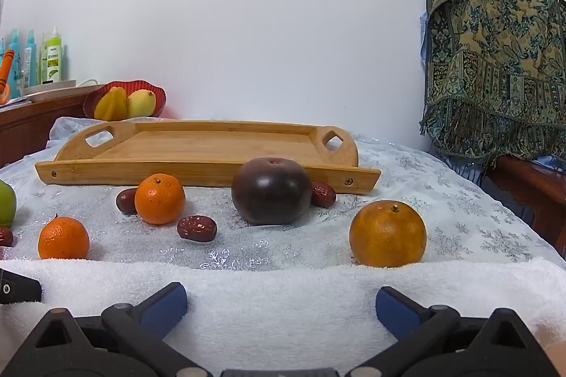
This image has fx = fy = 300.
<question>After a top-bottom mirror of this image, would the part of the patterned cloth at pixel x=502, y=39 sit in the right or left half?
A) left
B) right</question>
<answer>B) right</answer>
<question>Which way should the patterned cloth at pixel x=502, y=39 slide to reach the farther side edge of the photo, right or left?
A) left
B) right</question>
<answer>A) left</answer>
